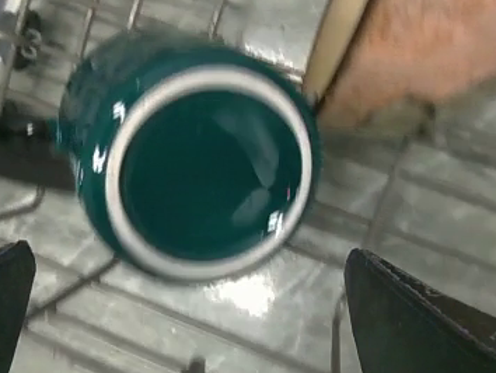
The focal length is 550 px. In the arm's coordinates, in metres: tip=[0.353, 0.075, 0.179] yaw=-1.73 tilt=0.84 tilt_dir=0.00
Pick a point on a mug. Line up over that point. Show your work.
Mug: pixel (185, 142)
Spot straight below the gripper: (212, 241)
Error right in the image ≈ -0.007 m
Error up in the image ≈ 0.032 m
Image right, in the arm's axes = (cos(yaw), sin(yaw)) = (cos(-1.73), sin(-1.73)) = (-0.159, -0.987)
Image up, in the arm's axes = (-sin(yaw), cos(yaw)) = (0.987, -0.159)
Move = error right × image right + error up × image up = -0.007 × (-0.159, -0.987) + 0.032 × (0.987, -0.159) = (0.033, 0.002) m
Target = tip + move = (0.353, 0.075) + (0.033, 0.002) = (0.386, 0.077) m
Distance to move = √(0.033² + 0.002²) = 0.033 m
Lined up to begin with (within 0.02 m)? 0.033 ≥ 0.02, so no
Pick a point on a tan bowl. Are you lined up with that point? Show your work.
Tan bowl: pixel (474, 0)
Spot straight below the gripper: (212, 241)
Error right in the image ≈ 0.077 m
Error up in the image ≈ 0.072 m
Image right, in the arm's axes = (cos(yaw), sin(yaw)) = (cos(-1.73), sin(-1.73)) = (-0.159, -0.987)
Image up, in the arm's axes = (-sin(yaw), cos(yaw)) = (0.987, -0.159)
Move = error right × image right + error up × image up = 0.077 × (-0.159, -0.987) + 0.072 × (0.987, -0.159) = (0.059, -0.087) m
Target = tip + move = (0.353, 0.075) + (0.059, -0.087) = (0.412, -0.012) m
Distance to move = √(0.059² + (-0.087)²) = 0.105 m
Lined up (within 0.02 m)? 0.105 ≥ 0.02, so no
